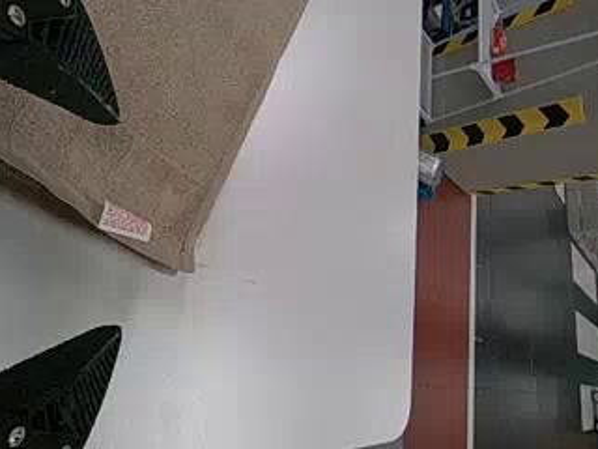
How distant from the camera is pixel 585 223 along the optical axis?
5.747 meters

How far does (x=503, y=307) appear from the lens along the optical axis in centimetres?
330.4

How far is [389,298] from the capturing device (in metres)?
0.472

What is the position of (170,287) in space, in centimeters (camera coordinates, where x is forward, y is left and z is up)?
(26.6, 8.5, -4.2)

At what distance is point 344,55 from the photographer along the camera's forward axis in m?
0.452

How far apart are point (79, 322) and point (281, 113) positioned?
0.775 ft

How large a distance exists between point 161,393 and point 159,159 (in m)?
0.151

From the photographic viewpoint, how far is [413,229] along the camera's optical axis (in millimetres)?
533

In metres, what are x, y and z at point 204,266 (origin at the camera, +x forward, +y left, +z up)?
(0.288, 0.068, -0.030)

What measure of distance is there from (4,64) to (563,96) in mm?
2371

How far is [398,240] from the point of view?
500 mm

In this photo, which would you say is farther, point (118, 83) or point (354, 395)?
point (354, 395)

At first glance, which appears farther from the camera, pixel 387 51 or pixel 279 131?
pixel 387 51

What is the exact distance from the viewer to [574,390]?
16.032 feet

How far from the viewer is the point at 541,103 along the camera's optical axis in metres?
2.047

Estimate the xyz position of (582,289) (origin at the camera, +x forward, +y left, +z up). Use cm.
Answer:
(586.0, -398.2, -90.9)

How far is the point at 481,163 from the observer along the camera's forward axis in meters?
2.498

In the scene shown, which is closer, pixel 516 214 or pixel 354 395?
pixel 354 395

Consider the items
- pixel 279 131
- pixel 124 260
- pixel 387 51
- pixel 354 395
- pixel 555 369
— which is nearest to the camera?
pixel 124 260

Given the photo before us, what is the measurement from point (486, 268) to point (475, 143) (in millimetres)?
1215

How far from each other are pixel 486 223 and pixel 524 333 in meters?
1.193

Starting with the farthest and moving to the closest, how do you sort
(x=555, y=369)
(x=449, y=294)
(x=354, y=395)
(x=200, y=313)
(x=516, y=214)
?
(x=555, y=369)
(x=516, y=214)
(x=449, y=294)
(x=354, y=395)
(x=200, y=313)
